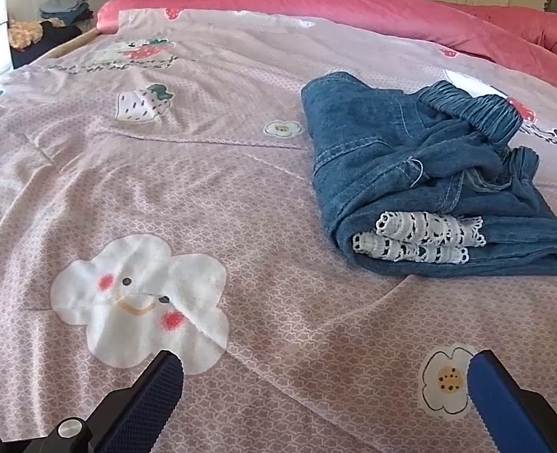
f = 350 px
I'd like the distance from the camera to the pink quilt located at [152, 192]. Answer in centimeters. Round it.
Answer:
About 22 centimeters
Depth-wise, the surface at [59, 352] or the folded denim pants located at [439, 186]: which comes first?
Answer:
The surface at [59, 352]
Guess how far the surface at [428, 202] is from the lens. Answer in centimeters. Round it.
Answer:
About 16 centimeters
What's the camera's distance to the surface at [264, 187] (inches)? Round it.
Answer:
About 9 inches
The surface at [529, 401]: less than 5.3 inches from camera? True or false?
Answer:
True
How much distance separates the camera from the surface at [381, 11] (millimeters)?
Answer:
About 656 millimeters
